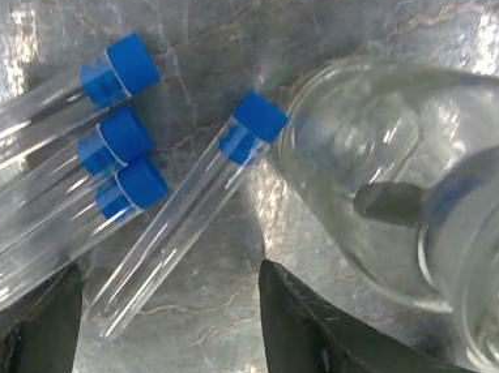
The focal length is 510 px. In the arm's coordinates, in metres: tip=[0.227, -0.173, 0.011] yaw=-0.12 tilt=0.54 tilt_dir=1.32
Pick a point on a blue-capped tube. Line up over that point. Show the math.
Blue-capped tube: at (255, 125)
Going straight down, the gripper lands at: (167, 271)
Offset right in the image: about 0.022 m
Offset up in the image: about 0.045 m
Image right, in the arm's axes = (cos(yaw), sin(yaw)) = (cos(-0.12), sin(-0.12)) = (0.993, -0.120)
Image up, in the arm's axes = (-sin(yaw), cos(yaw)) = (0.120, 0.993)
Move = offset right * image right + offset up * image up = 0.022 * (0.993, -0.120) + 0.045 * (0.120, 0.993) = (0.027, 0.042) m
New position = tip + move = (0.227, -0.173) + (0.027, 0.042) = (0.254, -0.131) m
Length of the move = sqrt(0.027^2 + 0.042^2) = 0.050 m
Lined up before the move (within 0.02 m)? 0.050 >= 0.02, so no
